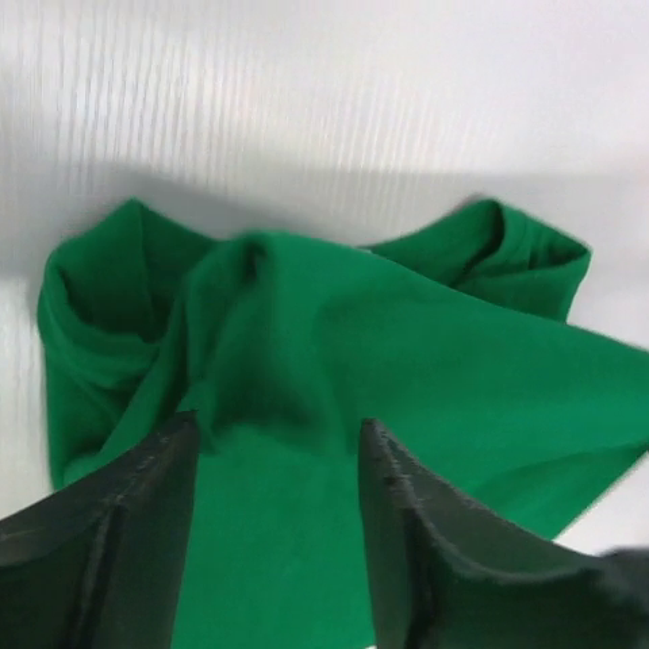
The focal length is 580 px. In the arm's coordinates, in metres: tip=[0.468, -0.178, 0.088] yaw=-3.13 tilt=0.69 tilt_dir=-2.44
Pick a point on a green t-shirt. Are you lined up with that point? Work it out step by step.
Green t-shirt: at (337, 337)
Going straight down, the gripper lands at: (205, 355)
Gap right in the image ~ 0.049 m
Gap up in the image ~ -0.005 m, ignoring height (the point only appears above the landing spot because of the viewpoint)
Image right, in the arm's axes = (cos(yaw), sin(yaw)) = (cos(-3.13), sin(-3.13)) = (-1.000, -0.012)
Image up, in the arm's axes = (-sin(yaw), cos(yaw)) = (0.012, -1.000)
Move = gap right * image right + gap up * image up = 0.049 * (-1.000, -0.012) + (-0.005) * (0.012, -1.000) = (-0.049, 0.004) m
Target = tip + move = (0.468, -0.178) + (-0.049, 0.004) = (0.419, -0.174) m
Distance to move = sqrt((-0.049)**2 + 0.004**2) = 0.049 m
Lined up (within 0.02 m)? 0.049 >= 0.02, so no
